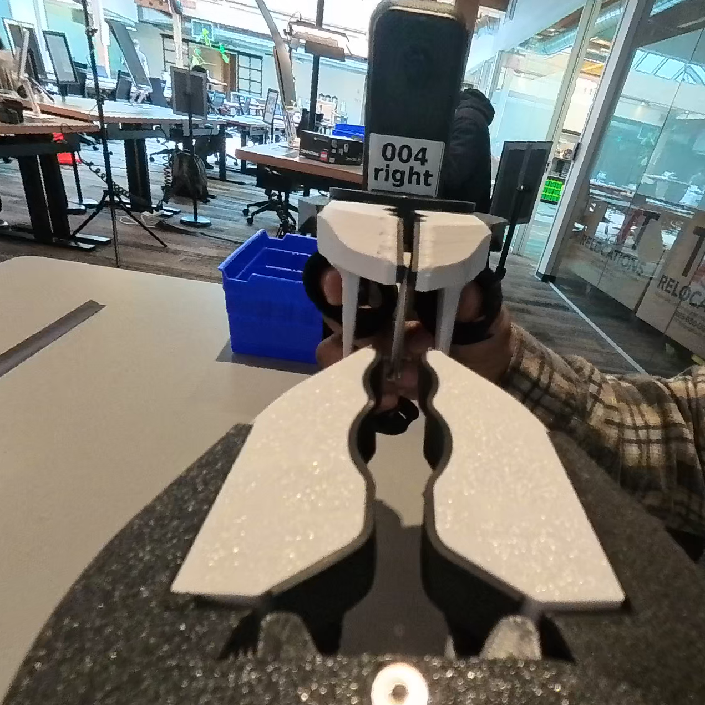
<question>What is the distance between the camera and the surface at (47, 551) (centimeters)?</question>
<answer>28.8</answer>
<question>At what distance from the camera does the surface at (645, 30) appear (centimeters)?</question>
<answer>326.8</answer>
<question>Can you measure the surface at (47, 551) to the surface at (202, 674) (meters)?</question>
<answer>0.303</answer>
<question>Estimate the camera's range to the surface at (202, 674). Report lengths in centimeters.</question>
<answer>5.0</answer>
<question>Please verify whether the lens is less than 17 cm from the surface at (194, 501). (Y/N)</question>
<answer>Y</answer>
